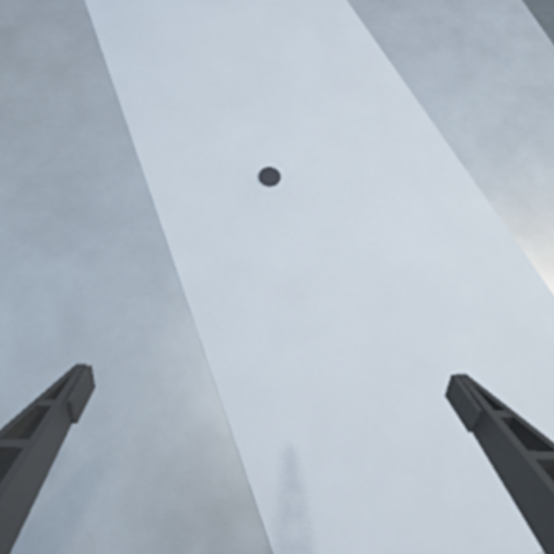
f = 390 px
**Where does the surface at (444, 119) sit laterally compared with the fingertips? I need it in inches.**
6.6 inches right to line up with the surface at (444, 119).

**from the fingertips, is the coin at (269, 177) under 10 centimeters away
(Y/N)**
N

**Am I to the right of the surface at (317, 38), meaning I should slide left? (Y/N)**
N

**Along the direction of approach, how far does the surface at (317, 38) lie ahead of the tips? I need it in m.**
Close to 0.344 meters.

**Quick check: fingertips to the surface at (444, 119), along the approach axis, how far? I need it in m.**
Looks like 0.276 meters.

